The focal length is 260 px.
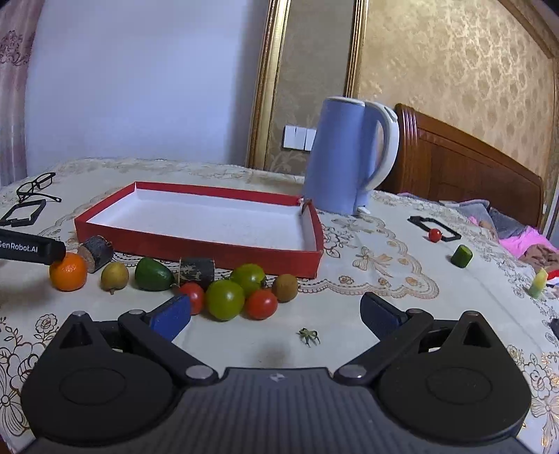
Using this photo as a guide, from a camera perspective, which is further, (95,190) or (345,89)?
(345,89)

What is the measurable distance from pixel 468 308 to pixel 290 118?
90.3 centimetres

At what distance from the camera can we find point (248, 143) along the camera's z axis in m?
0.97

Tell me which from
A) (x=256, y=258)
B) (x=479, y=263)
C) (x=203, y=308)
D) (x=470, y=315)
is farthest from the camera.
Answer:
(x=479, y=263)

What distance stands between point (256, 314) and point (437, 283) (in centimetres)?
25.7

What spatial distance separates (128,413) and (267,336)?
0.573 feet

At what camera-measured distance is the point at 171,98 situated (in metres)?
0.92

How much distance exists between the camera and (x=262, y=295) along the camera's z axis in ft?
0.72

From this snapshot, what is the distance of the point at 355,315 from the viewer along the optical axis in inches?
9.50

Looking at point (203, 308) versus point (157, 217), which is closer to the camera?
point (203, 308)

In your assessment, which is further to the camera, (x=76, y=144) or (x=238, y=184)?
(x=76, y=144)

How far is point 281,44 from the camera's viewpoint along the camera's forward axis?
2.641 feet

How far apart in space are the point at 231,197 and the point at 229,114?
70.8cm

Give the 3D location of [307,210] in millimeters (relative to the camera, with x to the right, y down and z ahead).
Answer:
(50, -40, 431)

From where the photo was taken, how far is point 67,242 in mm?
273

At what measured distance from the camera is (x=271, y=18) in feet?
2.46

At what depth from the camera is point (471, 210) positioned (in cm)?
107.0

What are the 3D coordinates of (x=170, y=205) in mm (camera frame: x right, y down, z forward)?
(-182, -48, 420)

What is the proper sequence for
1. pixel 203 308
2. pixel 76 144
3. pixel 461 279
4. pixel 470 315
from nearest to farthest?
pixel 470 315 < pixel 203 308 < pixel 461 279 < pixel 76 144

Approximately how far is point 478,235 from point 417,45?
1.01 meters

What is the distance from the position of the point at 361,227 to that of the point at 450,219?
0.37 meters

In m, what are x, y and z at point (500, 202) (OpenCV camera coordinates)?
(1.437, -0.201, 1.215)

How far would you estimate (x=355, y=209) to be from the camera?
508 millimetres
